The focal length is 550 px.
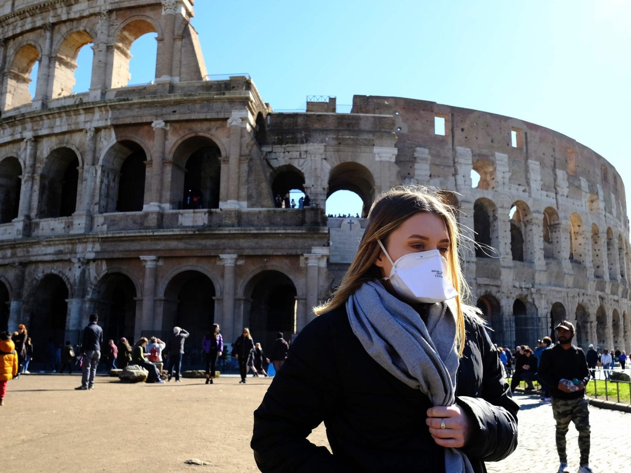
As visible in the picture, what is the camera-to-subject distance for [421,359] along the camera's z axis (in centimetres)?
157

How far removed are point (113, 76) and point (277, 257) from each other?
9644 millimetres

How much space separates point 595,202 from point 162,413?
92.5ft

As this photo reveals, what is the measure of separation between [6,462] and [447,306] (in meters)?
5.22

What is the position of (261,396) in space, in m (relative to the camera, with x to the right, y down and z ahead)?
(-1.05, 3.16, 10.99)

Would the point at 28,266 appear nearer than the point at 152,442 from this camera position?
No

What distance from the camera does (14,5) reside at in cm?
2359

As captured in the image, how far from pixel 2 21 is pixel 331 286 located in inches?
698

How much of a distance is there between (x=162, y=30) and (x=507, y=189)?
16.4m

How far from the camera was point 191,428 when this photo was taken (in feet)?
23.8

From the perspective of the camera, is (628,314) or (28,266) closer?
(28,266)

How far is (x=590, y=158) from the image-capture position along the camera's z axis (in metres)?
30.5

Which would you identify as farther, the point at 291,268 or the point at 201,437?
the point at 291,268

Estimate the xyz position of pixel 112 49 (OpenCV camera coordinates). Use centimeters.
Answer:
(-768, -710, 2125)

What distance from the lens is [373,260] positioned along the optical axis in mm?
1911

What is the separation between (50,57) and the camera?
22039 millimetres

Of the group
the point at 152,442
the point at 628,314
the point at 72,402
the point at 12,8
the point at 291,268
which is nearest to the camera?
the point at 152,442

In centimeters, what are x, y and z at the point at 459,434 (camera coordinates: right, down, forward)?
(40, 55, 153)

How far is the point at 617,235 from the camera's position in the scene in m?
32.2

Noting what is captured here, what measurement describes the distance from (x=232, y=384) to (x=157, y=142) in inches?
396

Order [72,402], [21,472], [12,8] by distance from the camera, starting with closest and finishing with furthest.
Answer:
[21,472], [72,402], [12,8]

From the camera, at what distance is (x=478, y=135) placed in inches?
1004

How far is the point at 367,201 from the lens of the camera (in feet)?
80.9
